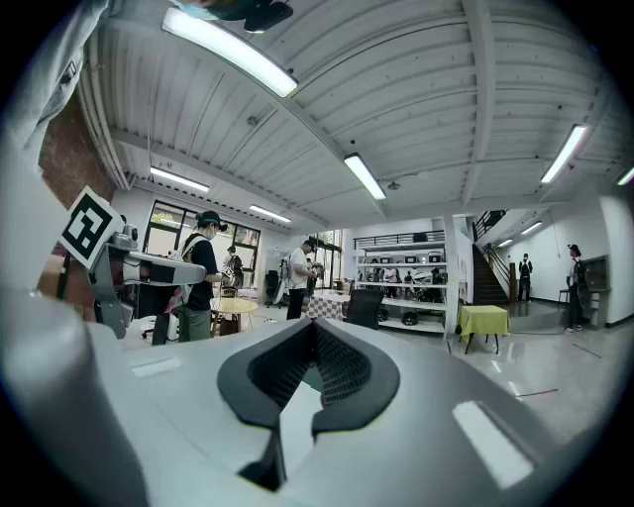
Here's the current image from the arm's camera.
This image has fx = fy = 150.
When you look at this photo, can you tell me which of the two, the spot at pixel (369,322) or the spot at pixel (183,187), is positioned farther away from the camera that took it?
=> spot at pixel (183,187)
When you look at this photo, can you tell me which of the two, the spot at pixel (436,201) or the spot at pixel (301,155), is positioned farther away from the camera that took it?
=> spot at pixel (436,201)
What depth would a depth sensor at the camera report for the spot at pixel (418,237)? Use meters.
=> 2.8
